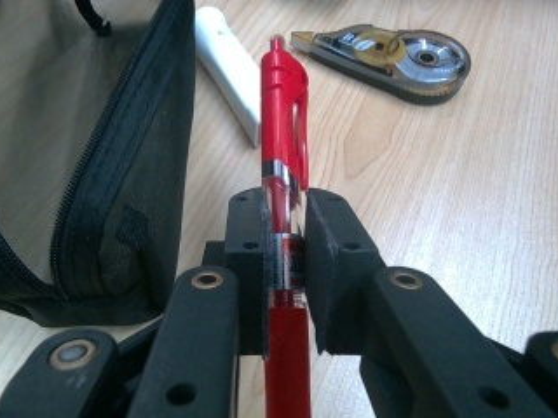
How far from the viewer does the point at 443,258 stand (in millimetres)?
175

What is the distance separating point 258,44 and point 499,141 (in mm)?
151

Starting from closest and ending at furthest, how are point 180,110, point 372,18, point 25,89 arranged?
point 180,110
point 25,89
point 372,18

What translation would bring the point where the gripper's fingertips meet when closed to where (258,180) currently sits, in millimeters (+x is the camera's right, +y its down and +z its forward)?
(-11, -22, 75)

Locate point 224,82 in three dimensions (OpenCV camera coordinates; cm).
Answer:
(-3.0, -6.8, 20.3)

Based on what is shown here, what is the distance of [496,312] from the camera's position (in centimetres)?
16.4

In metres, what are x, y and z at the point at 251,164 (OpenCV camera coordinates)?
(-0.014, -0.023, 0.193)

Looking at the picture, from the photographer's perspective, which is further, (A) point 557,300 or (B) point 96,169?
(A) point 557,300

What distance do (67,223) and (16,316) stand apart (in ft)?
0.256

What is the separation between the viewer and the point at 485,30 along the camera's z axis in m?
0.261

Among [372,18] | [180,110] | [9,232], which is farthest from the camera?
[372,18]

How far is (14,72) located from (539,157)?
30.2 centimetres

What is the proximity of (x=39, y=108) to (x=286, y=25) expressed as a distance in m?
0.163

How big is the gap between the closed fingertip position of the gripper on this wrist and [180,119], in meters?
0.051

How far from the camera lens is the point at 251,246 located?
0.081m

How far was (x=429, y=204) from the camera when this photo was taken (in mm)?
189

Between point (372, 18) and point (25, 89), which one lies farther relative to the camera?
point (372, 18)

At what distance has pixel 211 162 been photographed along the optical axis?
0.193 metres

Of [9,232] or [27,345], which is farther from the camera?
[9,232]

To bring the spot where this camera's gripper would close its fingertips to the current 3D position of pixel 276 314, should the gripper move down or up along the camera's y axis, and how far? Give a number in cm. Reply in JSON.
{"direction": "down", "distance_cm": 1.8}

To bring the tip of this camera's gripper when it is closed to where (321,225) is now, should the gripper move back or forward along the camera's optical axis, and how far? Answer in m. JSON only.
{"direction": "back", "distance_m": 0.025}

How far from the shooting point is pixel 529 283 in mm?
172

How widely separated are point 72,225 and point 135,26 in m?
0.192

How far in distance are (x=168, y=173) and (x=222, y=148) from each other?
8.2cm

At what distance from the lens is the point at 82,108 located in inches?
8.09

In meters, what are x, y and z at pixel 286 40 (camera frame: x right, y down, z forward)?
(0.005, -0.108, 0.244)

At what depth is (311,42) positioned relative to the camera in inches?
9.01
